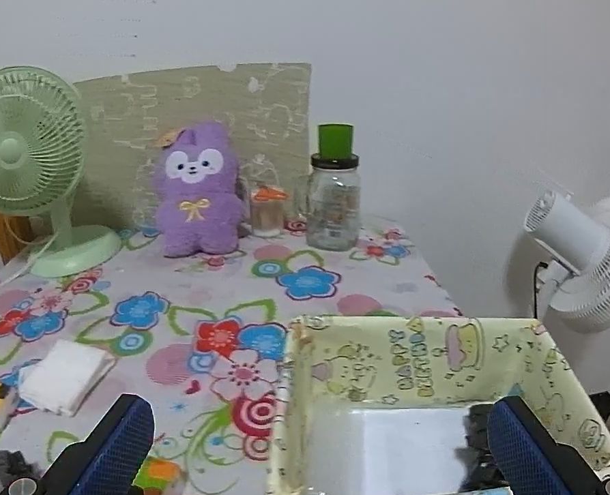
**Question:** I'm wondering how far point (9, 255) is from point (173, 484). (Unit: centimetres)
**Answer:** 68.9cm

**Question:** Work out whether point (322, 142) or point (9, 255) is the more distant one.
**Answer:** Point (9, 255)

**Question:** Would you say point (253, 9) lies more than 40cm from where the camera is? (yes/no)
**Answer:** Yes

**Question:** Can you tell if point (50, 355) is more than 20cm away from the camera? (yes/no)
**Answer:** Yes

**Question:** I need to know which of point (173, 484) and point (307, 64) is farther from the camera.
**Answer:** Point (307, 64)

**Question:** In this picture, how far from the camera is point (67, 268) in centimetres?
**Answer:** 58.3cm

